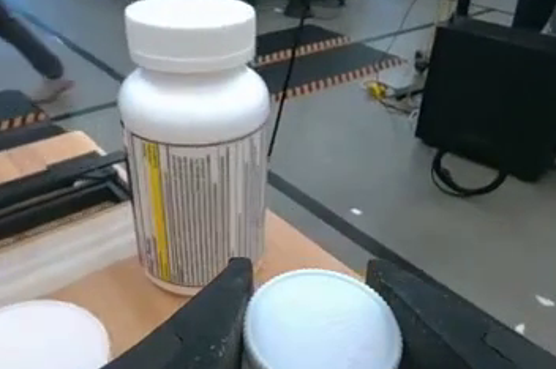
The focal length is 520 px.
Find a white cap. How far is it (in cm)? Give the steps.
Location: (318, 338)
Edges: (244, 346), (401, 346)
Apparent size = 401 - 244 = 157 px
Physical size ≈ 2.5 cm
Distance = focal length × physical size / apparent size = 520 × 2.5 / 157 = 8.3 cm
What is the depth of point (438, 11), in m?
4.128
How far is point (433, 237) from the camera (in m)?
1.870
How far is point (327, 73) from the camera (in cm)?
316.8
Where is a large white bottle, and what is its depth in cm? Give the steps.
Location: (188, 141)
Edges: (125, 144), (266, 144)
Apparent size = 266 - 125 = 141 px
Physical size ≈ 6.0 cm
Distance = focal length × physical size / apparent size = 520 × 6.0 / 141 = 22.1 cm
